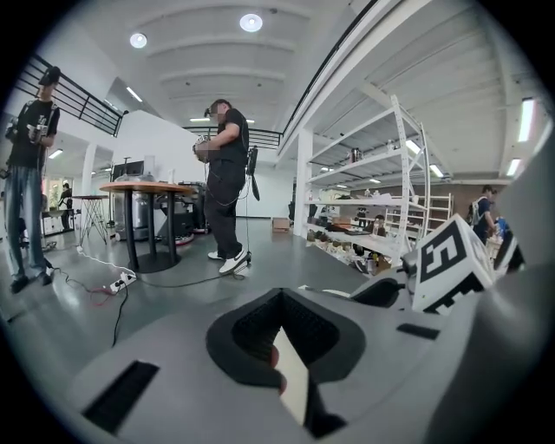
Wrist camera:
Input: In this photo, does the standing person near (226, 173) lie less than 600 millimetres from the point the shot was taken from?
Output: no
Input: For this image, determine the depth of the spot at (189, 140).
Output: 272.6 centimetres
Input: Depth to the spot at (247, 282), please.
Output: 98.3 centimetres
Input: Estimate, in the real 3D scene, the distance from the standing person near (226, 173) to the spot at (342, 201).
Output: 132.4 centimetres
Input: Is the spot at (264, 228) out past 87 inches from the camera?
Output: yes
